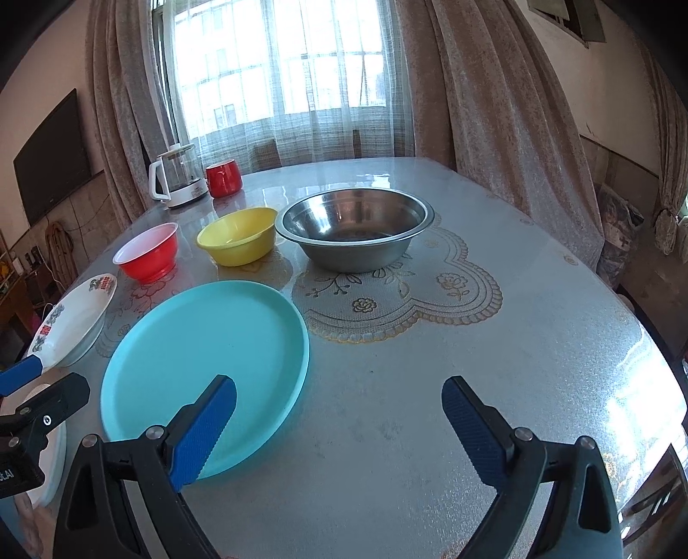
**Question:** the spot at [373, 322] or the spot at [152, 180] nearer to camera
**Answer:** The spot at [373, 322] is nearer the lens.

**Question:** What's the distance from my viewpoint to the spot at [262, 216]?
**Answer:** I'd estimate 0.356 metres.

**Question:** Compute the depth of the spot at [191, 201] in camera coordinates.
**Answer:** I'd say 0.620 metres.

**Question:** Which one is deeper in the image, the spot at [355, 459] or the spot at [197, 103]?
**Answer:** The spot at [197, 103] is the farther one.

